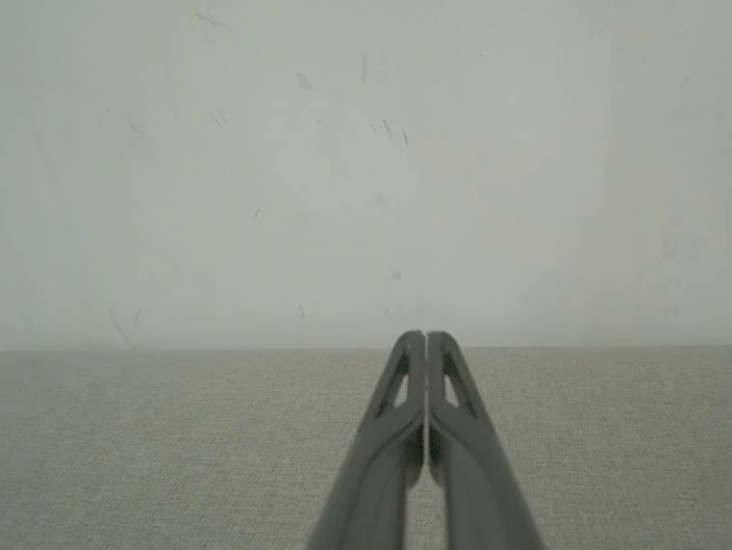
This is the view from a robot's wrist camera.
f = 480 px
Of the pair the spot at (58, 65) and the spot at (235, 476), the one farther out is the spot at (58, 65).
Of the pair the spot at (51, 302) and the spot at (461, 274), the one farther out is the spot at (51, 302).
Seen from the camera, the spot at (332, 230) lies at a depth of 56 centimetres.
The distance separating the spot at (58, 65) and the spot at (343, 196) is roughly 34 centimetres.
The range from the camera to the spot at (343, 196) is 54 centimetres.
The spot at (377, 148) sits 51 centimetres from the camera.
The spot at (461, 274) lies at a distance from the spot at (51, 302) of about 55 centimetres.
